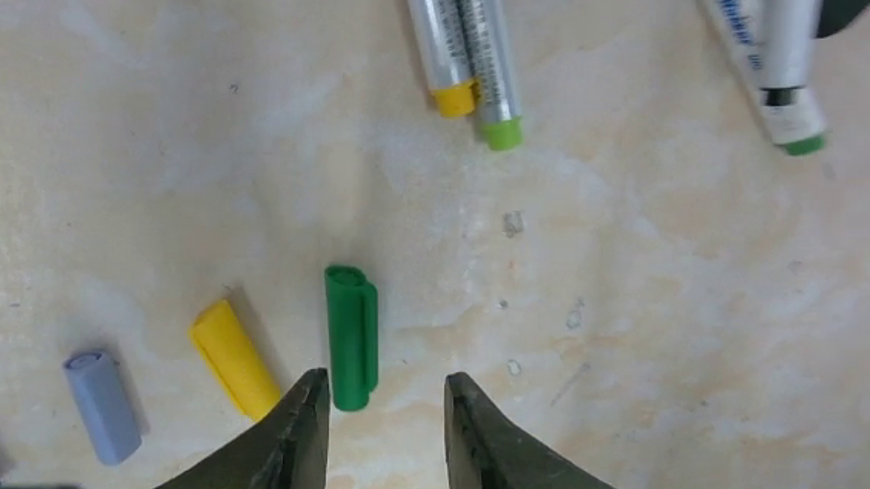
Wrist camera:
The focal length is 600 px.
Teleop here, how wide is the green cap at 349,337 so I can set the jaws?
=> About 1.3 cm across.
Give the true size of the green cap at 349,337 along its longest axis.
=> It comes to about 4.2 cm.
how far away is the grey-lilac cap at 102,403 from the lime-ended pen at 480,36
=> Straight line: 13.6 cm.
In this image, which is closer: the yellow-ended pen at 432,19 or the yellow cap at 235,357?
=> The yellow-ended pen, I think.
